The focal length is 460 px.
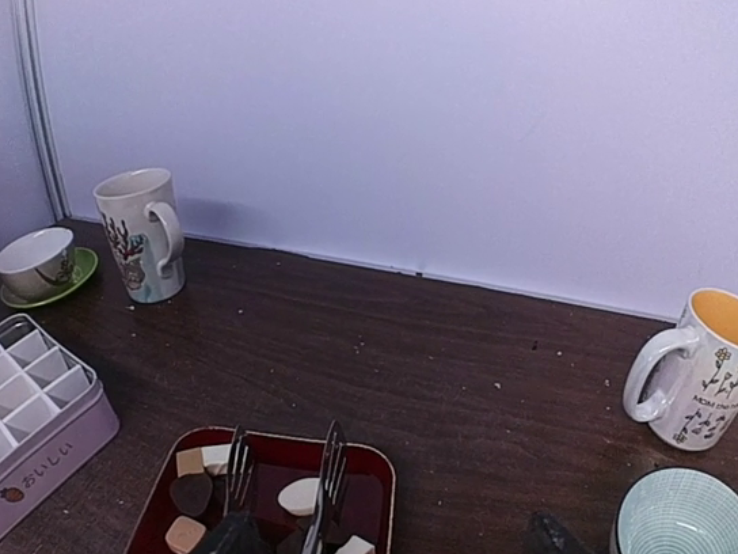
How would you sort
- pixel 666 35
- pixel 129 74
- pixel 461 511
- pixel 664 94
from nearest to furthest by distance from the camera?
pixel 461 511, pixel 666 35, pixel 664 94, pixel 129 74

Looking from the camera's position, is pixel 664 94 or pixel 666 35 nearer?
pixel 666 35

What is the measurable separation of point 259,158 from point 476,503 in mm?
486

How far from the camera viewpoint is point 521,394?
38.8 centimetres

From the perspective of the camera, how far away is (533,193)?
499 mm

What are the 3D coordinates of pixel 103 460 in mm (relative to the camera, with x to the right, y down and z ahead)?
(-217, 147, 311)

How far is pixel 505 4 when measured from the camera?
0.41 meters

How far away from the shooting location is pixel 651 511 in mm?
243

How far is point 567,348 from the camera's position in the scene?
44.0 centimetres

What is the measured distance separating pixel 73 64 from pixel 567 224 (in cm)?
78.8

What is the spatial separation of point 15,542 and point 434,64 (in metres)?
0.59

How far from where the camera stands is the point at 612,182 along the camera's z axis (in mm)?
461

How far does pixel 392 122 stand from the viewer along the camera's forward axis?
1.679 ft

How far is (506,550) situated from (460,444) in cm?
9.8

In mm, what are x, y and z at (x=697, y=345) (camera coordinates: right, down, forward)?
(246, 50, 281)

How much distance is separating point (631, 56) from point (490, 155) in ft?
0.65

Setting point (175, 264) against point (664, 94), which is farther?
point (175, 264)

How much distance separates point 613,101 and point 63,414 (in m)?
0.58

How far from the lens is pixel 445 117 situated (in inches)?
19.29

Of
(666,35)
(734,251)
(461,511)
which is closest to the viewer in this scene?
(461,511)

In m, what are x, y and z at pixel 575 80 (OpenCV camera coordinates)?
(0.217, -0.209, 0.423)

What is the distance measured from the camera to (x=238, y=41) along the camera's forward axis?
516mm

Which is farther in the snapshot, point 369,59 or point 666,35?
point 369,59
